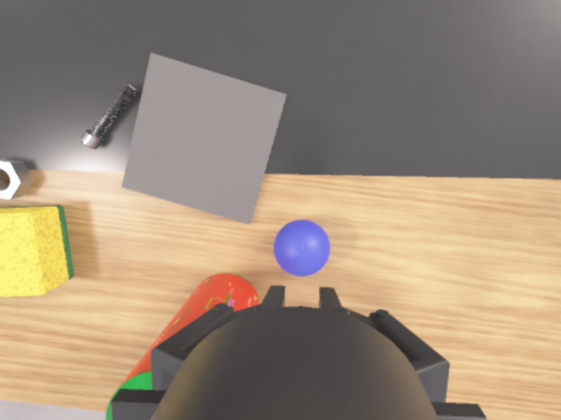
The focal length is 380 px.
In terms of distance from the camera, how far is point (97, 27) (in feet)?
0.878

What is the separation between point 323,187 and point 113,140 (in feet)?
0.507

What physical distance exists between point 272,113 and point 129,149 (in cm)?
10.7

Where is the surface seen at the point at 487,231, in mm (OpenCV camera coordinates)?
(154, 16, 274)

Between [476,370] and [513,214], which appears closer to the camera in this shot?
[513,214]

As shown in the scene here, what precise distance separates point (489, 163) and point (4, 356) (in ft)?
1.326

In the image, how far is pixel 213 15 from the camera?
26.1 centimetres

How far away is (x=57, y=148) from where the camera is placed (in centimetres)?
28.4

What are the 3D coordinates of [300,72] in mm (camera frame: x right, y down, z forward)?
(14, -95, 263)

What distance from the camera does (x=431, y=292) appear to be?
0.285 metres

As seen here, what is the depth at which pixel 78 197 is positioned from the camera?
0.956 feet

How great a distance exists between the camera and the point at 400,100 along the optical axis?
261 mm

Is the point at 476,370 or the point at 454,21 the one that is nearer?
the point at 454,21

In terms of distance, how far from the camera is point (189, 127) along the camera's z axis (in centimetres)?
27.2

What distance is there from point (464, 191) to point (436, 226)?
0.106ft

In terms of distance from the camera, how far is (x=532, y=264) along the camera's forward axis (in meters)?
0.275
